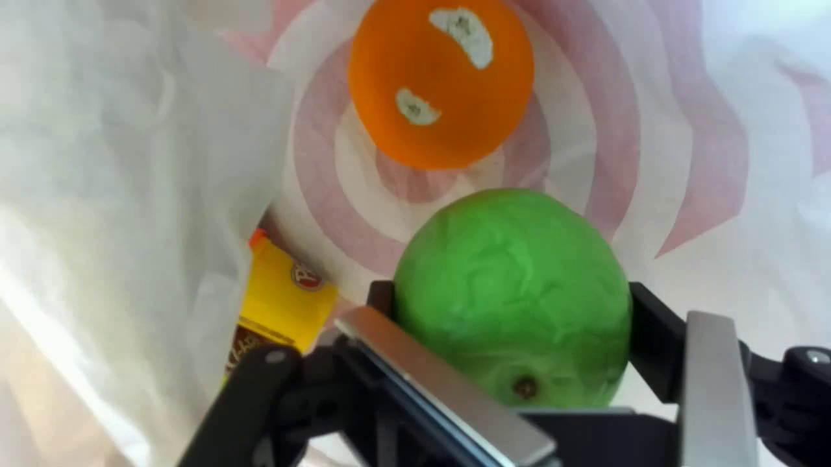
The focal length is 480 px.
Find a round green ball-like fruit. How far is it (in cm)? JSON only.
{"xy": [512, 286], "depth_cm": 12.7}
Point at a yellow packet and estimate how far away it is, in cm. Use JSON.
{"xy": [285, 292], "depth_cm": 23.7}
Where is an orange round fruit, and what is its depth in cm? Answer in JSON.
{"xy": [448, 84], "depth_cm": 17.6}
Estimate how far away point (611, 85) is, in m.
0.206
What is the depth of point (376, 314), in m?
0.124
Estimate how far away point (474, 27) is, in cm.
16.9
